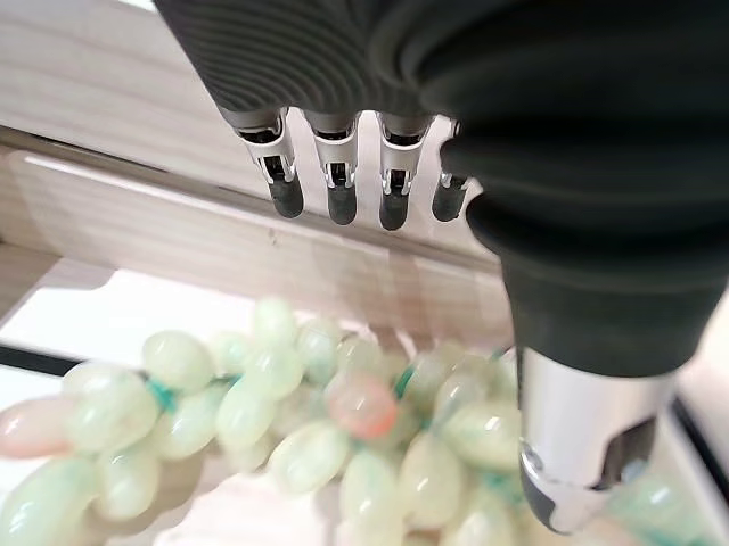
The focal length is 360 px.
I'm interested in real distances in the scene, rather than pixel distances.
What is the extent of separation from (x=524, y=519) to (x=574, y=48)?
0.132m

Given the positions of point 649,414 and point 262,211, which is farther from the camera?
point 262,211

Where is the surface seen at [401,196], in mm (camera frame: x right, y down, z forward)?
(13, -42, 153)

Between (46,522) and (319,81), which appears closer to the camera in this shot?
(319,81)

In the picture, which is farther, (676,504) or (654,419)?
(676,504)

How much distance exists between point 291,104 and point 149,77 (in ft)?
0.364

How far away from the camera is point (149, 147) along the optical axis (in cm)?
17.3

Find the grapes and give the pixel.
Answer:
[308, 421]

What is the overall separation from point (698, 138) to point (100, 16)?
0.190m

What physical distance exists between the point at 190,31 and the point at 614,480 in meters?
0.117

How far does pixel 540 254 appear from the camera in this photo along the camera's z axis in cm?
5.5

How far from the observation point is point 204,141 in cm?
16.9

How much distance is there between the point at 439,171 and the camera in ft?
0.563

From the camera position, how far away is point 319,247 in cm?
20.6

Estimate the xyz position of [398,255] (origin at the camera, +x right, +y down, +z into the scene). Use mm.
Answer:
(15, -22, 205)

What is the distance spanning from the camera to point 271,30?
2.39 inches

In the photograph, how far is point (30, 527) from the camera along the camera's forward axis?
0.104 metres

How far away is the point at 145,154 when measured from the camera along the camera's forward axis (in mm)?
176
